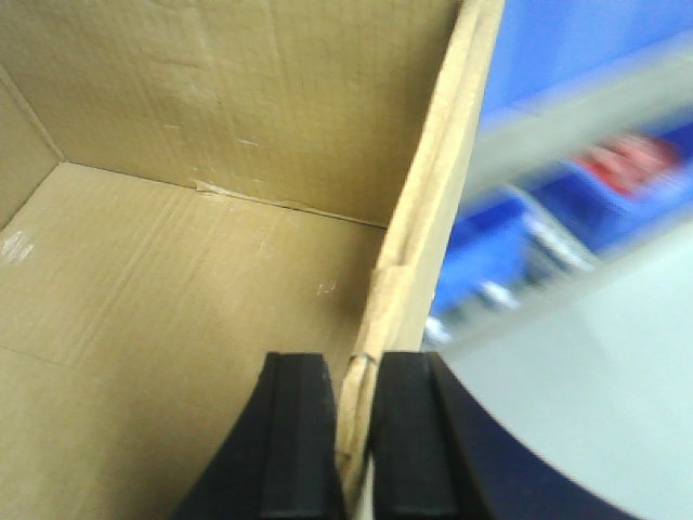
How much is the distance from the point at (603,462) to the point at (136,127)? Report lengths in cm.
Approximately 115.9 cm.

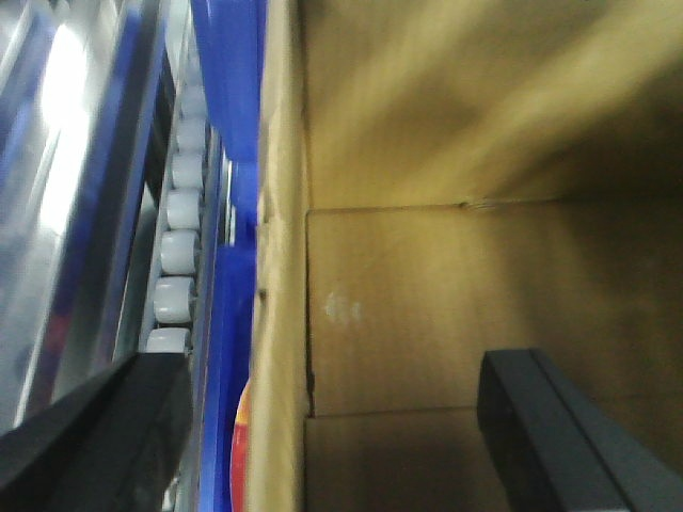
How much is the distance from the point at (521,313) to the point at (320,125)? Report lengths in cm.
Approximately 17.2 cm.

